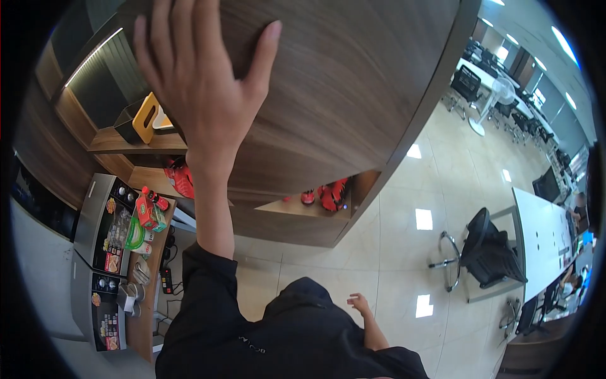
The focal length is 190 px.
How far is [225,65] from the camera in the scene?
0.335 ft

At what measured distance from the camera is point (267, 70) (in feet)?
0.422

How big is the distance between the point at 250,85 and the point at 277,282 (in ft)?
5.069

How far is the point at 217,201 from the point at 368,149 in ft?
0.922

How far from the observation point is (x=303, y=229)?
109.6 cm

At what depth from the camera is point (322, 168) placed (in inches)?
13.70

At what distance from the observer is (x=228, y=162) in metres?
0.168

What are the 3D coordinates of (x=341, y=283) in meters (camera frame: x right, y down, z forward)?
(0.280, 0.768, 1.423)

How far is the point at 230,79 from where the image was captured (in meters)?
0.113

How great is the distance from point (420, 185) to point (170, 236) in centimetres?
254.8

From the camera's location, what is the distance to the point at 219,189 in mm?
188

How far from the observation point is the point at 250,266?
149.3 cm

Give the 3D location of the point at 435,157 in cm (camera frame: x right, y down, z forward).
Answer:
(162.0, -39.4, 203.3)

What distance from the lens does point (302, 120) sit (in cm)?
23.0

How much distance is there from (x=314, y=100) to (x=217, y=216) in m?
0.180

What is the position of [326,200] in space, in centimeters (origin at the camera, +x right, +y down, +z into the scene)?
(8.3, 5.3, 82.3)
